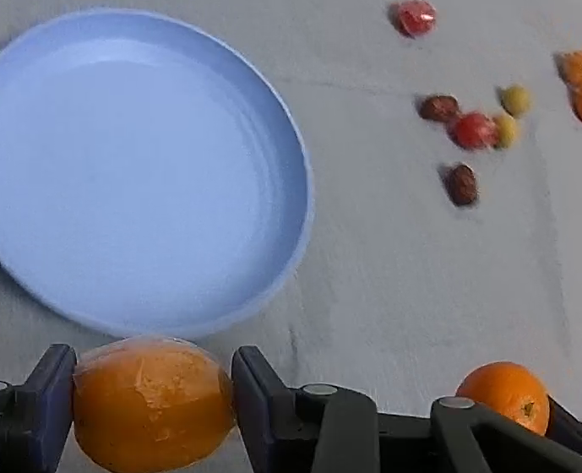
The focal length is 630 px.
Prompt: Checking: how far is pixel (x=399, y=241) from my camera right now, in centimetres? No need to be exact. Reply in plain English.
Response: Relative to the camera, pixel (x=399, y=241) sits at a depth of 42 cm.

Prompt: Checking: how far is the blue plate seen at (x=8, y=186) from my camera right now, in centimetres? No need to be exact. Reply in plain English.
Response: Relative to the camera, the blue plate seen at (x=8, y=186) sits at a depth of 30 cm.

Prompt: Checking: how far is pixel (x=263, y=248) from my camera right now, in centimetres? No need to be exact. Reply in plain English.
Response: Relative to the camera, pixel (x=263, y=248) sits at a depth of 36 cm.

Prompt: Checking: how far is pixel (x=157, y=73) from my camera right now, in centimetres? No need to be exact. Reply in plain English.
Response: Relative to the camera, pixel (x=157, y=73) sits at a depth of 37 cm.

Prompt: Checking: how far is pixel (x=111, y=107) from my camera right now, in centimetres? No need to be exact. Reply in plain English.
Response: Relative to the camera, pixel (x=111, y=107) sits at a depth of 35 cm.

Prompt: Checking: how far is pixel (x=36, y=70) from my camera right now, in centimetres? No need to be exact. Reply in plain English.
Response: Relative to the camera, pixel (x=36, y=70) sits at a depth of 33 cm.

